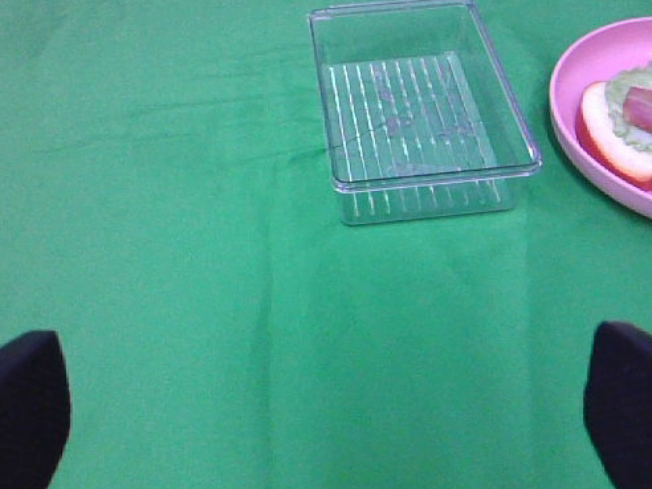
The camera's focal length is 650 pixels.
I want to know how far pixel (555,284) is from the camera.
415 millimetres
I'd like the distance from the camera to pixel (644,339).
111 millimetres
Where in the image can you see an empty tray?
(420,110)
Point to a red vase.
no red vase in this image
